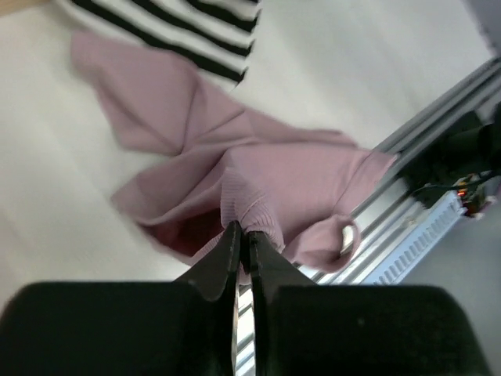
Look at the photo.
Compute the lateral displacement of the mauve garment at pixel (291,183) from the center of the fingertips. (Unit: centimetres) right by 4.5
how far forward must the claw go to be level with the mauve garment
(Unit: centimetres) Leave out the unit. 14.3
